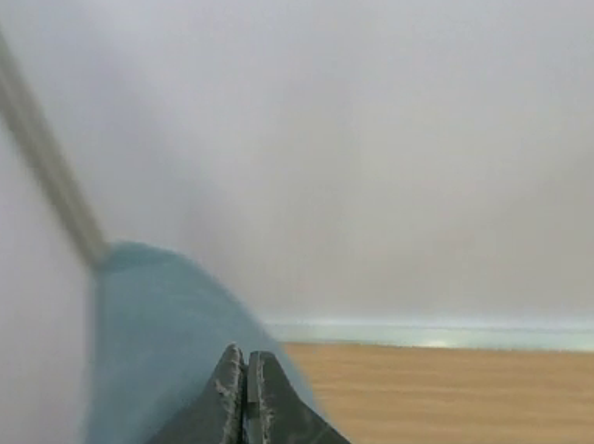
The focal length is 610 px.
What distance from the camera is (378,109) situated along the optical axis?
56.1cm

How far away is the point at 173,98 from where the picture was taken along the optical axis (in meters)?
0.574

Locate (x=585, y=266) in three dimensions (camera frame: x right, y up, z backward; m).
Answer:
(0.315, -0.049, -0.681)

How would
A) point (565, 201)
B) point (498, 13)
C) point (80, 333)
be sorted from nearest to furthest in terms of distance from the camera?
1. point (498, 13)
2. point (565, 201)
3. point (80, 333)

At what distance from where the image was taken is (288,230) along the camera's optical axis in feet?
2.265

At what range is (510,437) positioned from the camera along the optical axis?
2.220 ft

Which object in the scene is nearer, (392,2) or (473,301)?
(392,2)

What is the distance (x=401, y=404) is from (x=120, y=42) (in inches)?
19.63

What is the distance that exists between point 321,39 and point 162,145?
198mm

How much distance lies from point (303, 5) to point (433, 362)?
0.459 m

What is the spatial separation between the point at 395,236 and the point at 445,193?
3.19 inches

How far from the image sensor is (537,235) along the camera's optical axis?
0.655 meters

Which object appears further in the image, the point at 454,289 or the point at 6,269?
the point at 454,289

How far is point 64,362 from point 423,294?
1.411ft

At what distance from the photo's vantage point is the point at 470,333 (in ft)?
2.566

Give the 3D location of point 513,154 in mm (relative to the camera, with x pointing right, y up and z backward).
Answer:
(200, 61, -582)

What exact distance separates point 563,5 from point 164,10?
30.8 centimetres

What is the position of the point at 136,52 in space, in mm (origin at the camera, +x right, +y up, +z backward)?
(-141, 148, -542)

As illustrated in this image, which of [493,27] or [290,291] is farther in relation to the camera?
[290,291]

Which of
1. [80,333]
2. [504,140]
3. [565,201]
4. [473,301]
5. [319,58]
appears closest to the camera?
[319,58]

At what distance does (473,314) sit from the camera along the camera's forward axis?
76.8 cm

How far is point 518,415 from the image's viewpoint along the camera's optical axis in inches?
27.37

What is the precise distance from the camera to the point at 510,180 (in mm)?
606
